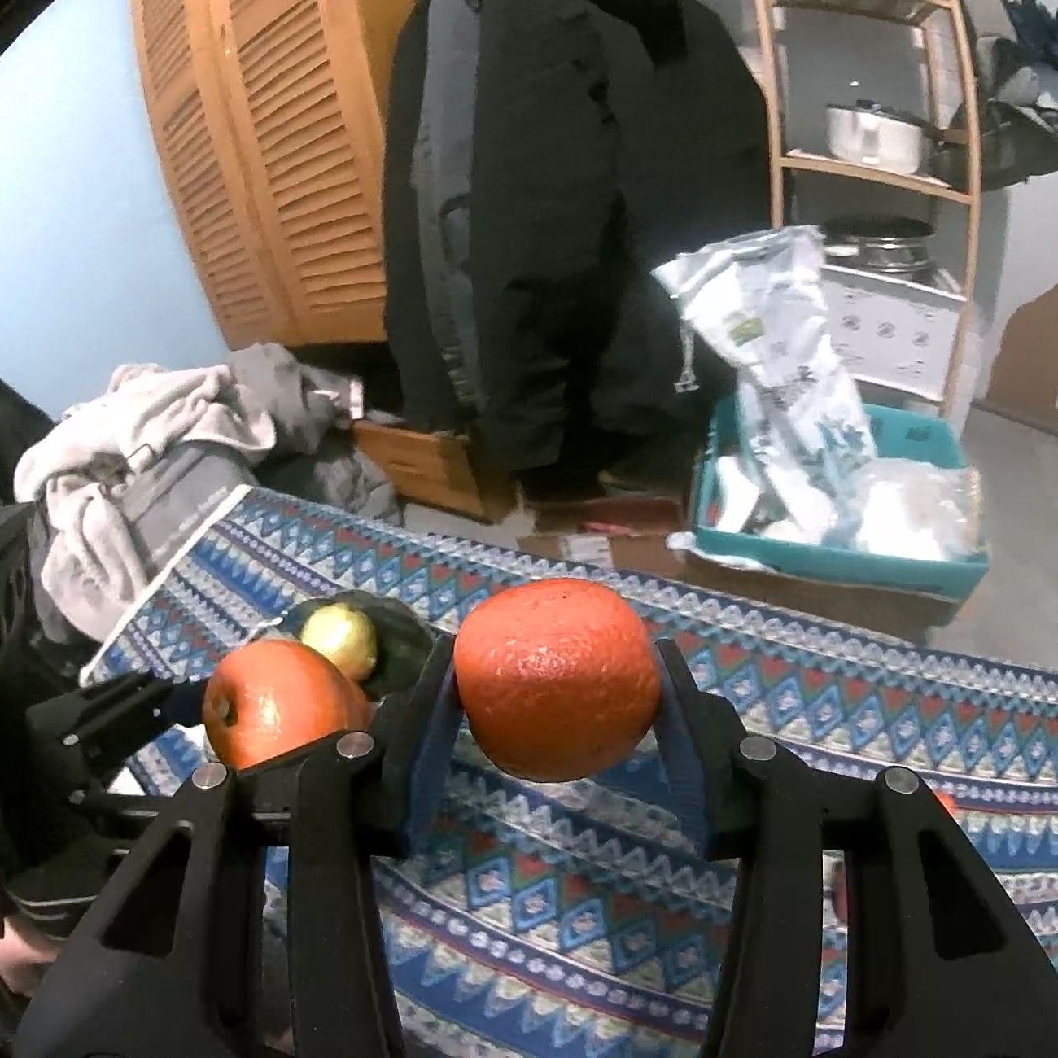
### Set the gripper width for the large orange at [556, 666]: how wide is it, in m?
0.040 m

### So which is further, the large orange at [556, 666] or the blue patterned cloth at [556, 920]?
The blue patterned cloth

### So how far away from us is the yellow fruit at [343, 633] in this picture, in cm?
39.0 cm

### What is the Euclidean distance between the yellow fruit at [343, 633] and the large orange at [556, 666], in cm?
35.3 cm

